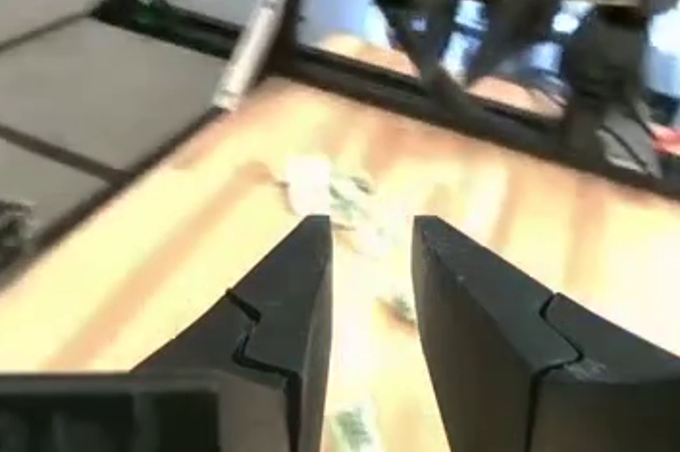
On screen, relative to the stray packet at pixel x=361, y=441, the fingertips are higher.
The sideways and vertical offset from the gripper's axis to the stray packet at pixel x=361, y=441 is 1.0 centimeters right and 23.7 centimeters down.
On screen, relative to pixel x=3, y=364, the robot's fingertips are higher.
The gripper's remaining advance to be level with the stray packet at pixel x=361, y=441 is 18.6 centimeters.
